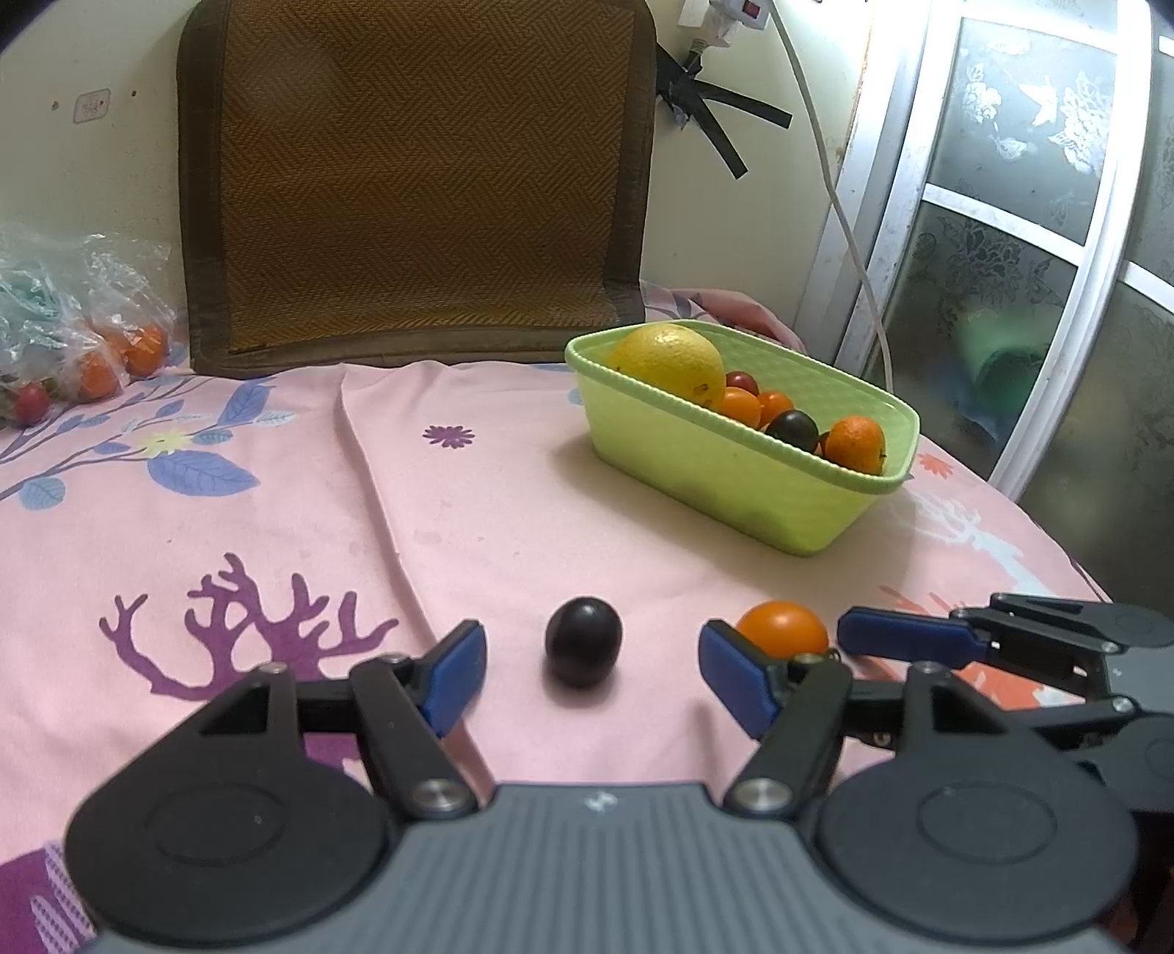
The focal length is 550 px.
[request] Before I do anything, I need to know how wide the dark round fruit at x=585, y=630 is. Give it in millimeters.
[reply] Somewhere near 21 mm.
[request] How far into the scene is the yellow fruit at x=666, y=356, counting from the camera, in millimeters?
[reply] Approximately 249 mm.
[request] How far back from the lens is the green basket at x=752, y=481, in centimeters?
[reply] That's 21.7 cm.
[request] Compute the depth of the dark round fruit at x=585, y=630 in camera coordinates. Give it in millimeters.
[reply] Looks like 149 mm.
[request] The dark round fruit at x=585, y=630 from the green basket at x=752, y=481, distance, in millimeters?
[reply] Roughly 104 mm in a straight line.
